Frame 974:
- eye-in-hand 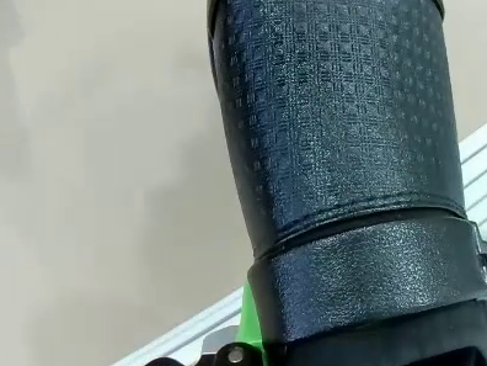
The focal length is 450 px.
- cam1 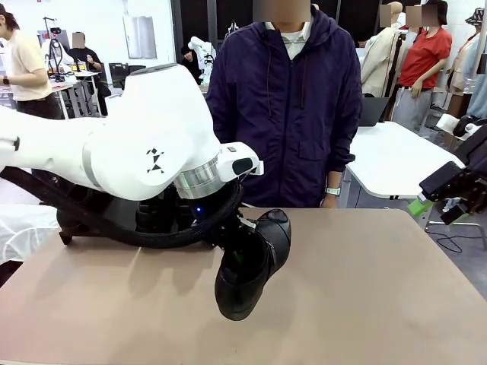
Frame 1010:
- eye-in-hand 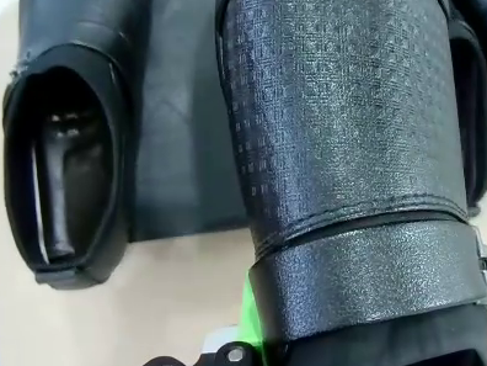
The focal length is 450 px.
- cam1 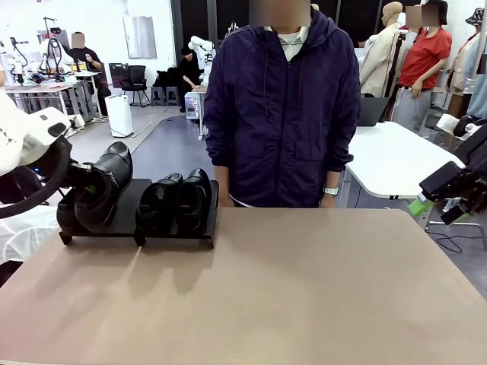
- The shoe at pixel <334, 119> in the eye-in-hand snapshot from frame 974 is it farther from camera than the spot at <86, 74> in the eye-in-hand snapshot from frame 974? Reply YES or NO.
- NO
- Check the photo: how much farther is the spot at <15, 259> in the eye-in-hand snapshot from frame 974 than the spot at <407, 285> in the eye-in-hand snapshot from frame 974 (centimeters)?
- Something like 25.6 cm.
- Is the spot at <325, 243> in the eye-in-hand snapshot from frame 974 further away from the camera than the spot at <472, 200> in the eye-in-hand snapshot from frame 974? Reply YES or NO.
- NO
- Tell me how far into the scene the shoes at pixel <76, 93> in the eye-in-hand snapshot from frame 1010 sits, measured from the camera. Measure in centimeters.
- 25.1 cm, roughly.
